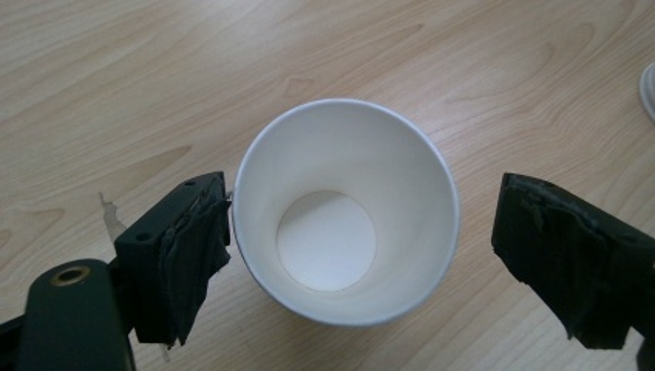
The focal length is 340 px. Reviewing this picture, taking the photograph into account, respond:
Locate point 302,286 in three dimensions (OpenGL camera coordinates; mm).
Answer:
(-12, -49, -163)

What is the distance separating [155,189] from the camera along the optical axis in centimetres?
18.1

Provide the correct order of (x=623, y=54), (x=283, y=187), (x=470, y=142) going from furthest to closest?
1. (x=623, y=54)
2. (x=470, y=142)
3. (x=283, y=187)

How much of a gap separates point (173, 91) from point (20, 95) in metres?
0.084

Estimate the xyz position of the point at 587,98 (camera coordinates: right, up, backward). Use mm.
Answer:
(177, 59, -226)

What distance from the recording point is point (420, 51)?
22.6cm

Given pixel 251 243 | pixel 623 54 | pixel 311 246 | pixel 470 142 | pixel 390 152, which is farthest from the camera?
pixel 623 54

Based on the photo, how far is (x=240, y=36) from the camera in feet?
0.712

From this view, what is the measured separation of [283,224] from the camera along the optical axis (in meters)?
0.179

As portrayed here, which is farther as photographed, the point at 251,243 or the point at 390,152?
the point at 390,152

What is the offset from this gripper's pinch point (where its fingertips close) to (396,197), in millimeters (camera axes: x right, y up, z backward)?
(19, -3, -30)

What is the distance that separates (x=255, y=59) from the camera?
0.697 feet

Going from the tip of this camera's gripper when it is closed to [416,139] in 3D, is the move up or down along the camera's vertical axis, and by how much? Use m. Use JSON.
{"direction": "up", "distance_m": 0.018}

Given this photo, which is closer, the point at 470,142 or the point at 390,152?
the point at 390,152

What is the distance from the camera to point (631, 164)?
21.2 cm

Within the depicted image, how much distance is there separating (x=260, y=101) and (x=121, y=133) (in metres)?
0.081

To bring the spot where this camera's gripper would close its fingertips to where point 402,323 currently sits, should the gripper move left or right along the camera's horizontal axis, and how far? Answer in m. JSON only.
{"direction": "right", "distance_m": 0.028}

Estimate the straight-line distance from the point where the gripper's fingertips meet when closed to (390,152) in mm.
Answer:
26

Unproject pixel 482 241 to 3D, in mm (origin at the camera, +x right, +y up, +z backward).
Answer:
(87, -31, -187)

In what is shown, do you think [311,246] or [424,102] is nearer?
[311,246]

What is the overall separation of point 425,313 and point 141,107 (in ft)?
0.643

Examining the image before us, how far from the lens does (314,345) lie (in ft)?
0.534

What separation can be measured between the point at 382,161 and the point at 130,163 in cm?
14.0

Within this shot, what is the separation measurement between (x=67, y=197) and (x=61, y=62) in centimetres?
8.7

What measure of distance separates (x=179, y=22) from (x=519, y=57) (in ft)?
0.757

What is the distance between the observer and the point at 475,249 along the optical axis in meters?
0.185

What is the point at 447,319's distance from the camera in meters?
0.172
